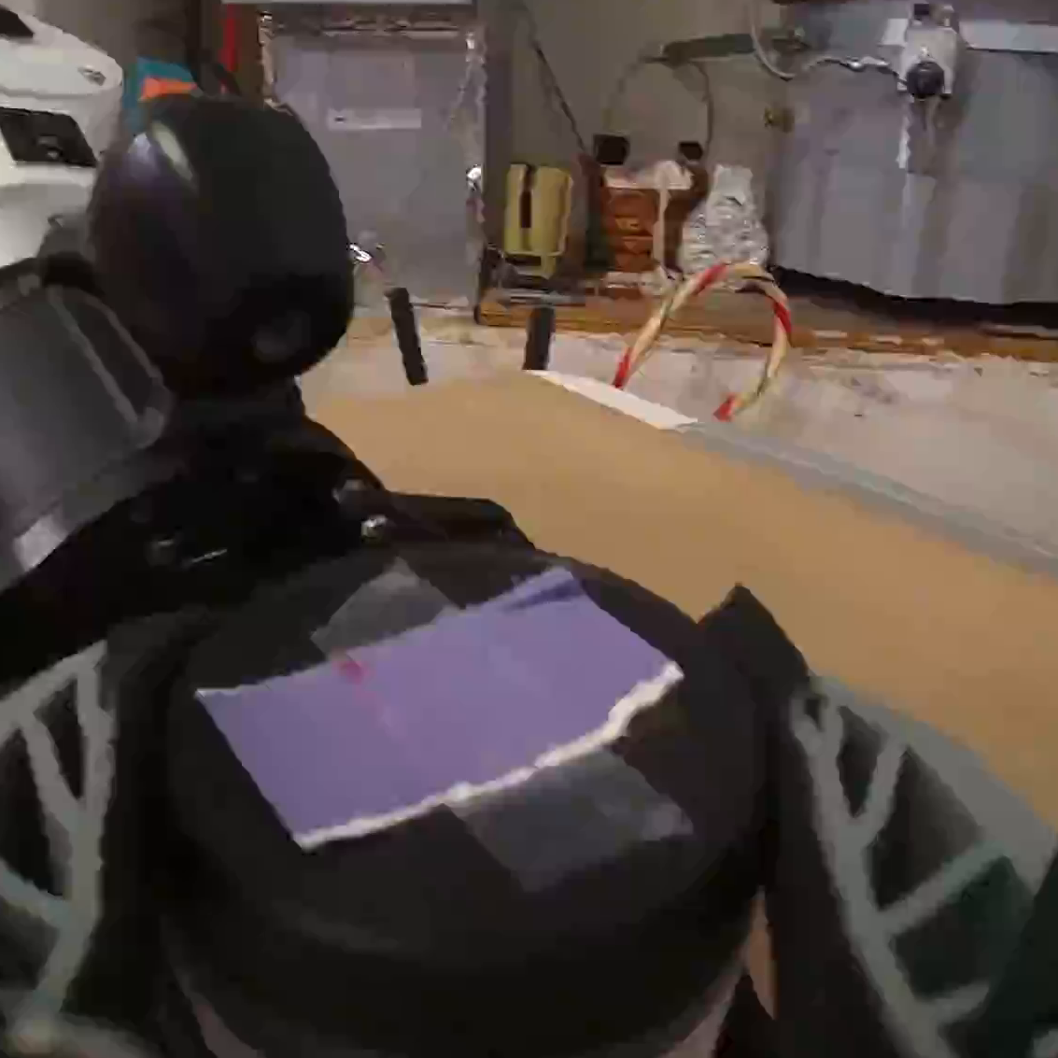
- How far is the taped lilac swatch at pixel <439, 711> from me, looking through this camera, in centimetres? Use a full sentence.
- The taped lilac swatch at pixel <439, 711> lies at roughly 9.7cm from the camera.
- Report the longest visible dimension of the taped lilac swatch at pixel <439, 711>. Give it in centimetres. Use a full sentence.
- In the real world, the longest dimension of the taped lilac swatch at pixel <439, 711> is about 4.7cm.
